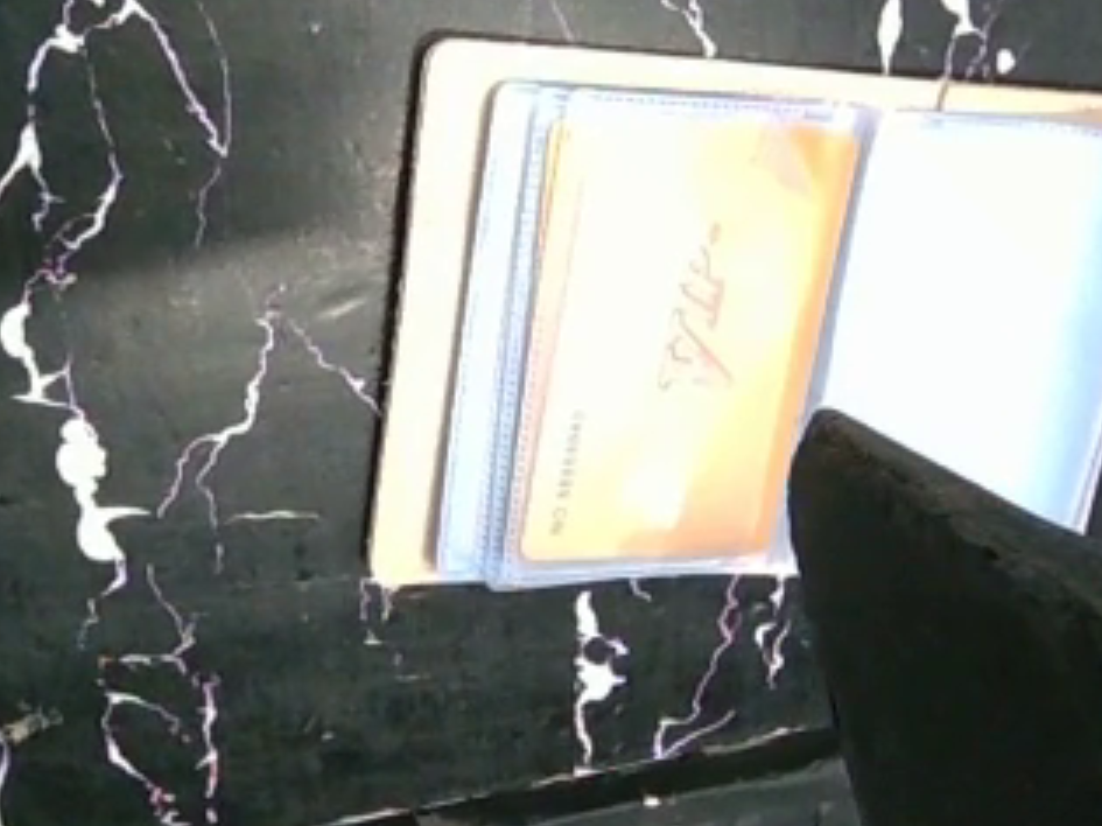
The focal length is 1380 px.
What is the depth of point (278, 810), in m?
0.278
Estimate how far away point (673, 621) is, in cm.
28.6
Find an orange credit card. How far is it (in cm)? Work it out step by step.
Location: (687, 246)
Edge pixels: (664, 556), (707, 117)
Span in the image = sqrt((707 - 664)^2 + (556 - 117)^2) = 441 px
Actual span ≈ 8.6 cm
Distance = focal length * actual span / span in the image = 1380 * 8.6 / 441 = 26.9 cm
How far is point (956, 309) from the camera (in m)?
0.269
